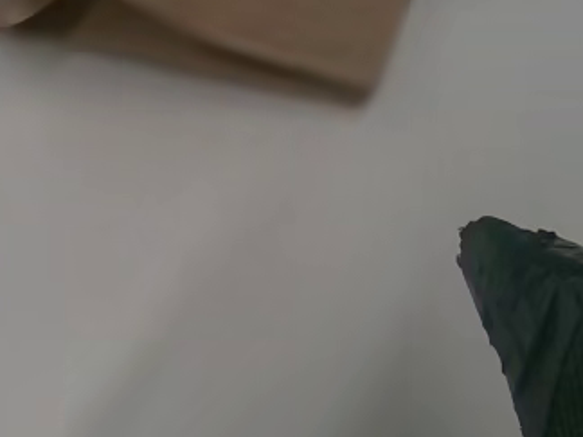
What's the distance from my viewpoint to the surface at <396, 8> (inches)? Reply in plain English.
The distance from the camera to the surface at <396, 8> is 8.9 in.
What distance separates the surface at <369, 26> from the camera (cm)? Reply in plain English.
The surface at <369, 26> is at a depth of 22.4 cm.
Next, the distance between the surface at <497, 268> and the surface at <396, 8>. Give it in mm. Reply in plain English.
Taking depth into account, the surface at <497, 268> and the surface at <396, 8> are 149 mm apart.
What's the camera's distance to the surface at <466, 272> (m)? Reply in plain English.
Measured from the camera, the surface at <466, 272> is 0.107 m away.
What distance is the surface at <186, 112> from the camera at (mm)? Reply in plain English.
Looking through the camera, the surface at <186, 112> is about 219 mm away.
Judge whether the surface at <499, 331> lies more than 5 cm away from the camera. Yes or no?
yes
